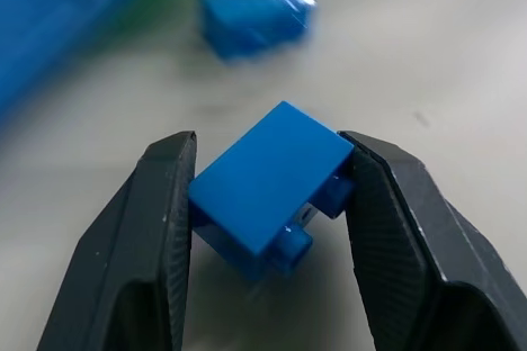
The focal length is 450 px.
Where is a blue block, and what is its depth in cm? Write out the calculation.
Position in the image: (269, 183)
Opposite edges: (218, 252), (325, 127)
Apparent span = √((325 − 218)² + (252 − 127)²) = 165 px
Actual span ≈ 3.5 cm
Depth = focal length × actual span / apparent span = 450 × 3.5 / 165 = 9.5 cm
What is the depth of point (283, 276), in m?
0.09
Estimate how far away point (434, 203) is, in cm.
7.1
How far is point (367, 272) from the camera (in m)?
0.08
